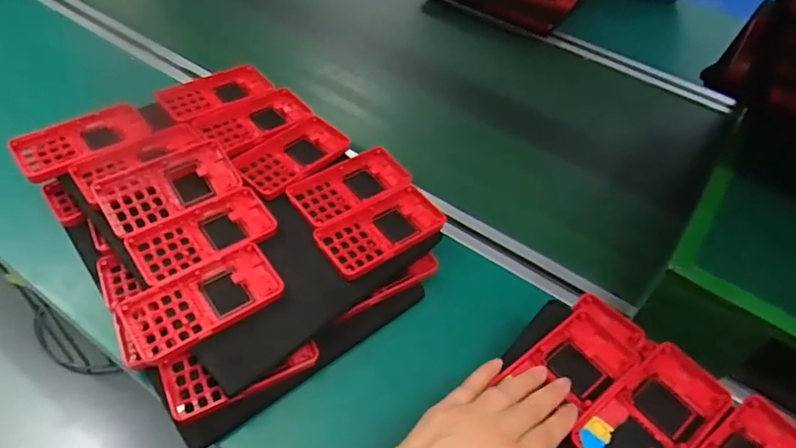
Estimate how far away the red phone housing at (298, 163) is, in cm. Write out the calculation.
Opposite edges: (246, 182), (335, 128)
Physical size: about 11.2 cm
Size in the image = sqrt((335 - 246)^2 + (182 - 128)^2) = 104 px
Focal length: about 530 px
Depth = focal length * physical size / size in the image = 530 * 11.2 / 104 = 57.1 cm
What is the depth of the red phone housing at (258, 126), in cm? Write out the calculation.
Opposite edges: (207, 138), (300, 99)
Physical size: about 11.4 cm
Size in the image = sqrt((300 - 207)^2 + (138 - 99)^2) = 101 px
Depth = focal length * physical size / size in the image = 530 * 11.4 / 101 = 59.8 cm
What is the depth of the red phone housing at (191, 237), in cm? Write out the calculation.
Opposite edges: (136, 265), (267, 207)
Physical size: about 13.1 cm
Size in the image = sqrt((267 - 136)^2 + (265 - 207)^2) = 143 px
Depth = focal length * physical size / size in the image = 530 * 13.1 / 143 = 48.6 cm
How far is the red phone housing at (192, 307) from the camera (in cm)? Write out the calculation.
Opposite edges: (118, 344), (278, 274)
Physical size: about 14.7 cm
Size in the image = sqrt((278 - 118)^2 + (344 - 274)^2) = 175 px
Depth = focal length * physical size / size in the image = 530 * 14.7 / 175 = 44.5 cm
